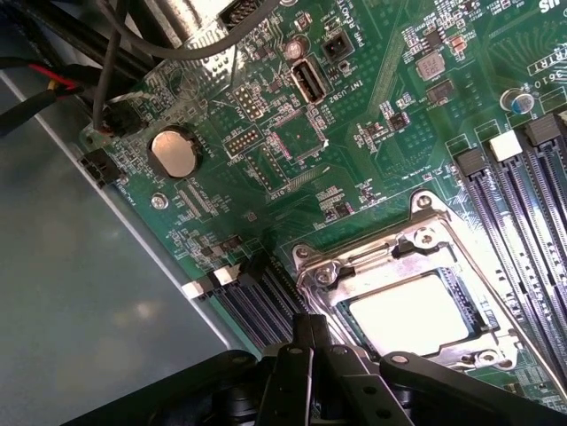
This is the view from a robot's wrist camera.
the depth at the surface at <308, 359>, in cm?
10.1 centimeters
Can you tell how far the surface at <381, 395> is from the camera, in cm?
8.0 centimeters
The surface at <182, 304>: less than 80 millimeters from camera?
no
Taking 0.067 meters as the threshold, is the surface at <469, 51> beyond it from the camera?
yes
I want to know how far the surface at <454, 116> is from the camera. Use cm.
12.1 centimeters
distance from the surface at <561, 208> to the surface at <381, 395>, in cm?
9.9 centimeters
